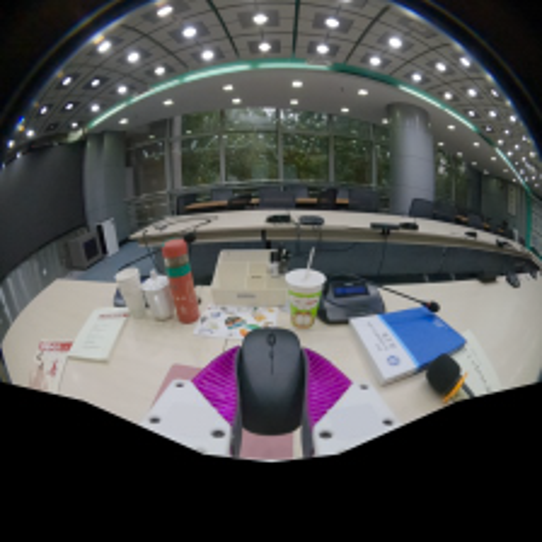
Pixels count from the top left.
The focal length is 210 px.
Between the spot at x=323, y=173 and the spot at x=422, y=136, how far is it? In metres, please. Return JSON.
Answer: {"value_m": 2.80}
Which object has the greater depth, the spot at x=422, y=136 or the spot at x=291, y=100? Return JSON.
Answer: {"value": "spot at x=291, y=100"}
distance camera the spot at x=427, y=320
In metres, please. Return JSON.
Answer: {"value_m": 0.45}
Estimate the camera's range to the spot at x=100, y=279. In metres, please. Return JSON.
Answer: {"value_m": 2.44}
